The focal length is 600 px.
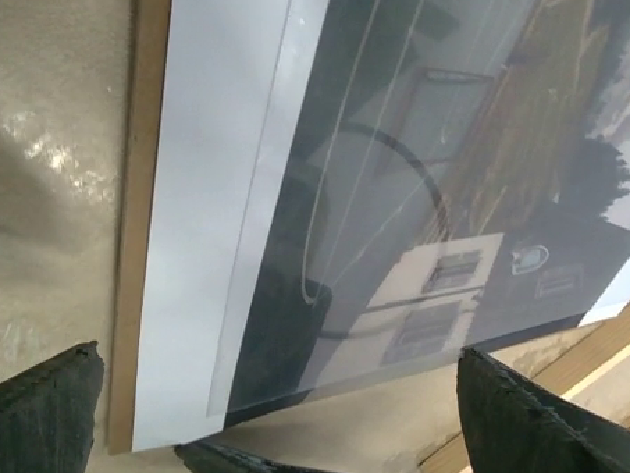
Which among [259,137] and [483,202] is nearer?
[259,137]

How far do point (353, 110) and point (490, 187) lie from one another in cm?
7.7

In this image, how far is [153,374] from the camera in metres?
0.205

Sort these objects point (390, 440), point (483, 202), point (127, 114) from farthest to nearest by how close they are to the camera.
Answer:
point (390, 440)
point (483, 202)
point (127, 114)

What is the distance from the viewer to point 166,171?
0.500 ft

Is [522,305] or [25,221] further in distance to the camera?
[522,305]

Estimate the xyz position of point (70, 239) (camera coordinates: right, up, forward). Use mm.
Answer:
(-64, -1, 156)

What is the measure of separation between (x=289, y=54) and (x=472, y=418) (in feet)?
0.311

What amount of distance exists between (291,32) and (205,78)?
0.023 metres

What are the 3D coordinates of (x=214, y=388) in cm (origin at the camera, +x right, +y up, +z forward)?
(-3.8, -5.8, 22.6)

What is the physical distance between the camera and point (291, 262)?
0.197 meters

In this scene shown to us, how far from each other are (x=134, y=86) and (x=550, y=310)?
0.849 feet

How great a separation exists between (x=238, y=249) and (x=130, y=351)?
51 mm

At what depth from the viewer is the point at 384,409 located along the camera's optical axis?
32.1 cm

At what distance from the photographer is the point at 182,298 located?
0.607 feet

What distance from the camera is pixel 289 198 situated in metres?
0.177

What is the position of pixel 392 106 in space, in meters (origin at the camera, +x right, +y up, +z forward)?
(0.022, 0.037, 0.171)

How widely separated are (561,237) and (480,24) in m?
0.135

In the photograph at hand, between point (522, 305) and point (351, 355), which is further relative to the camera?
point (522, 305)

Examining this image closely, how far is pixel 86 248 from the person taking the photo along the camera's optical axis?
16.0 centimetres

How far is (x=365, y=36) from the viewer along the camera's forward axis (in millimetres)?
152

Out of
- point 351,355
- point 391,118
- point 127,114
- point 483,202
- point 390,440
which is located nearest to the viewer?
point 127,114

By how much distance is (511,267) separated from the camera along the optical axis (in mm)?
266
